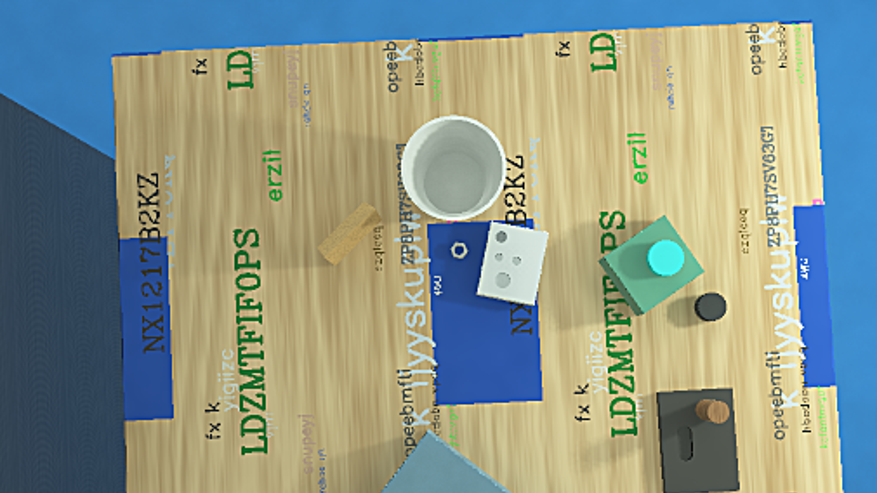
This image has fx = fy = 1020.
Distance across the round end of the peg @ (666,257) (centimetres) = 3.0
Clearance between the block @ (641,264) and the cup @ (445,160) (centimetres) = 10.6
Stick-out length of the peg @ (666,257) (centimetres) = 1.2
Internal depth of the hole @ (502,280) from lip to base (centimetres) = 0.6
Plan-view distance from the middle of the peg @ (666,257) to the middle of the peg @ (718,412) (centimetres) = 13.5
